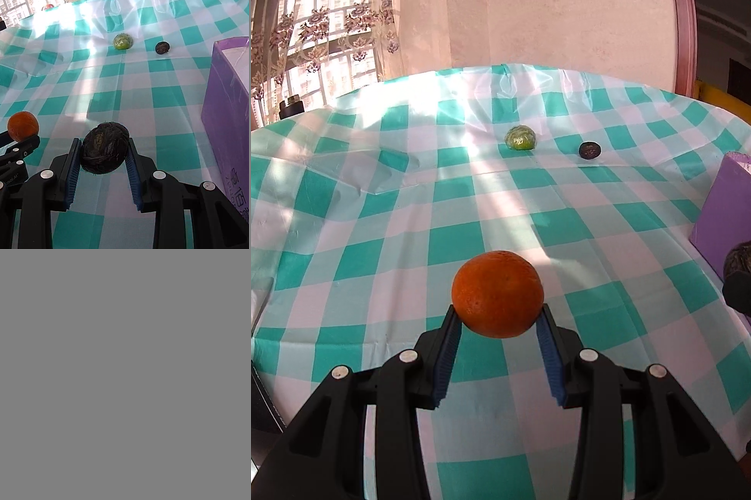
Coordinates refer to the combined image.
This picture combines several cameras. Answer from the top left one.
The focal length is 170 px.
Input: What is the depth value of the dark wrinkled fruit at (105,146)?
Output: 10 centimetres
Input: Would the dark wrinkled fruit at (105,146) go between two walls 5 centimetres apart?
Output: Yes
